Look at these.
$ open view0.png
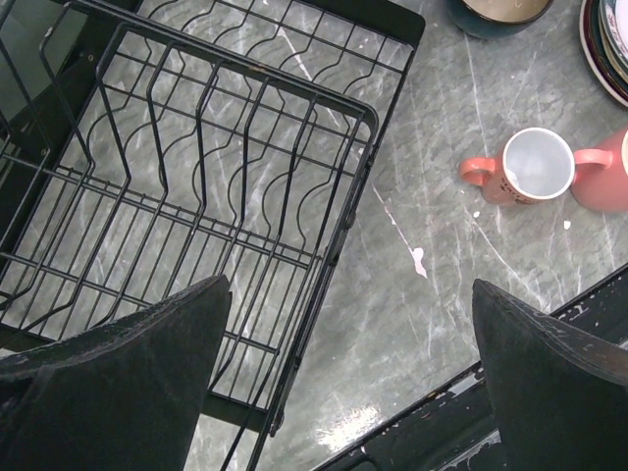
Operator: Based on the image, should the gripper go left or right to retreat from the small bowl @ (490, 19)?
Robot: Left
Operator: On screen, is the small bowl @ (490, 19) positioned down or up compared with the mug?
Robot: Up
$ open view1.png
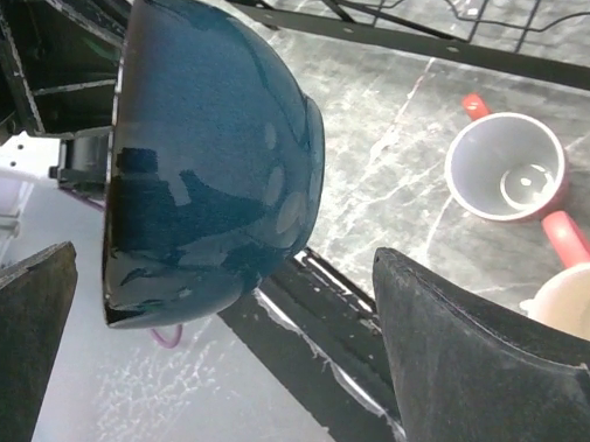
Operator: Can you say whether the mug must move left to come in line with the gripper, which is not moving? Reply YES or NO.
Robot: YES
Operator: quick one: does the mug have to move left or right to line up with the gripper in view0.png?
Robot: Left
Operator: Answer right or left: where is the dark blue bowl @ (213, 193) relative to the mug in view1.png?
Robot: Left
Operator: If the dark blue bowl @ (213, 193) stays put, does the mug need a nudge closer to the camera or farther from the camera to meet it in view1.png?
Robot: Closer
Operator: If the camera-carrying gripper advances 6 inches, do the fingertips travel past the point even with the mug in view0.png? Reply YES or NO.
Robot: NO
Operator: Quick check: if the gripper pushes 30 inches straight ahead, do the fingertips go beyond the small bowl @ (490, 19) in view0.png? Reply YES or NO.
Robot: YES
